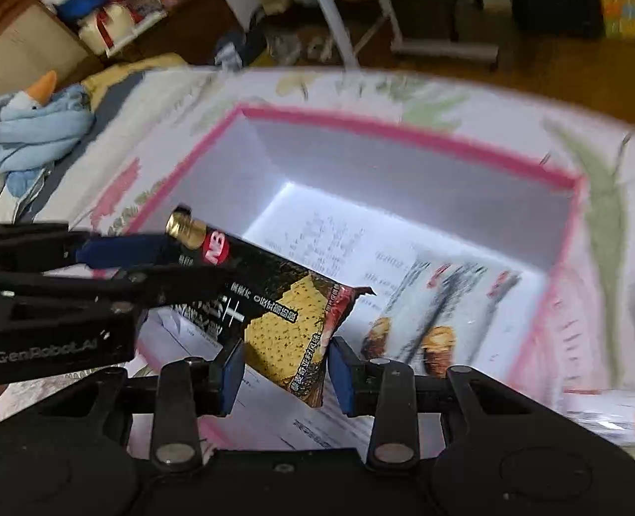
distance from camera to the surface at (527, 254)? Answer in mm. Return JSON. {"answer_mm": 240}
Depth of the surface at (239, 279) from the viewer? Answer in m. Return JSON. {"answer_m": 0.164}
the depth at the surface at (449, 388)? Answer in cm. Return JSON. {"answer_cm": 8.6}
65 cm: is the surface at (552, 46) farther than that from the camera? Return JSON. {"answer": true}
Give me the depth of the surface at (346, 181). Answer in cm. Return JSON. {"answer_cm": 32.3}
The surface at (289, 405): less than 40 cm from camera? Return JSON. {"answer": true}
